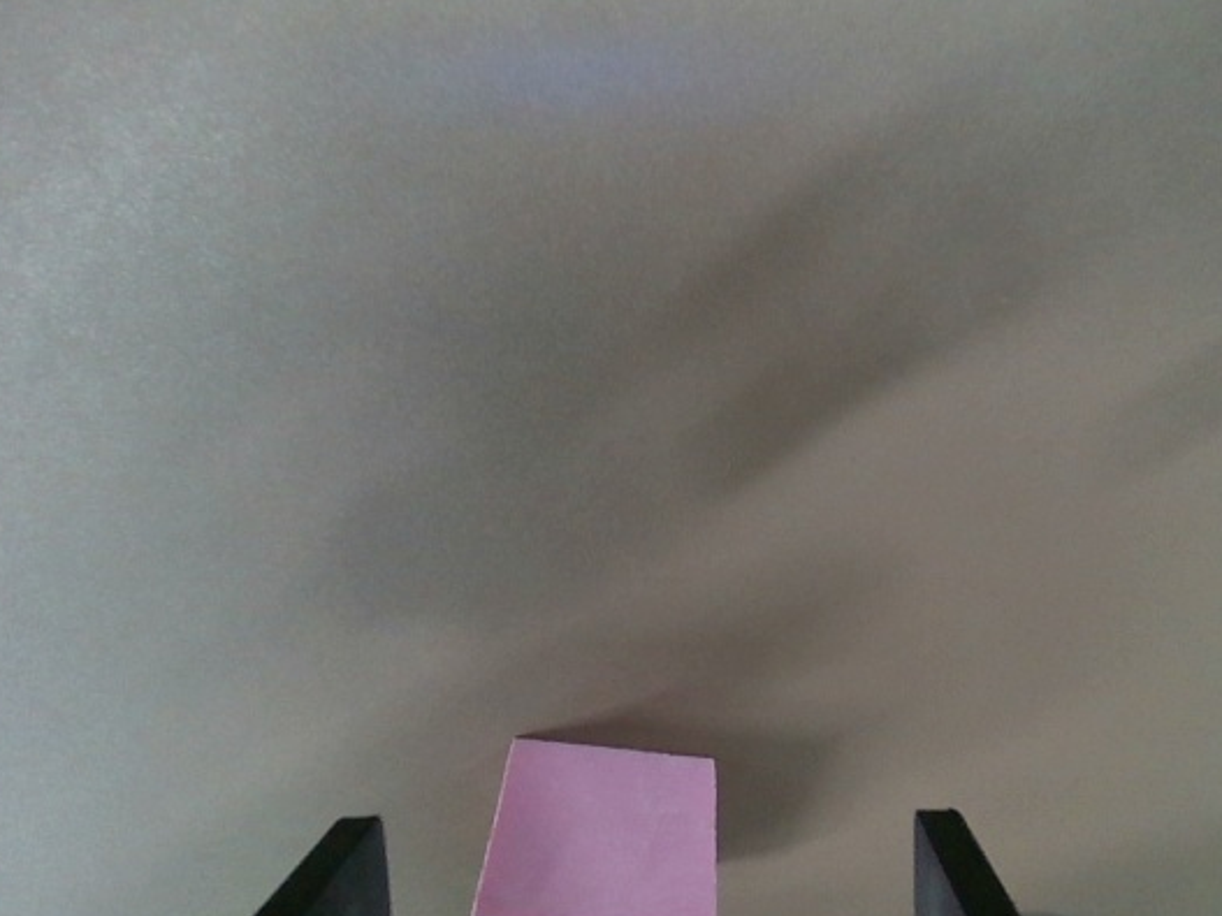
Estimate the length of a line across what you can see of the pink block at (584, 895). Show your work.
Real span ≈ 6.2 cm
Edges: (482, 885), (715, 910)
Span in the image = √((715 - 482)² + (910 - 885)²) = 234 px
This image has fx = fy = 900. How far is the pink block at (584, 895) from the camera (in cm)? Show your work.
Depth = focal length × real span / span in the image = 900 × 6.2 / 234 = 23.8 cm
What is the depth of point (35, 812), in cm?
28.6
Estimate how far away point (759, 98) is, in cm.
17.0
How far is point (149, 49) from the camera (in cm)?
16.3
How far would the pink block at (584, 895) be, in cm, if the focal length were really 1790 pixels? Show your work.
Depth = focal length × real span / span in the image = 1790 × 6.2 / 234 = 47.4 cm
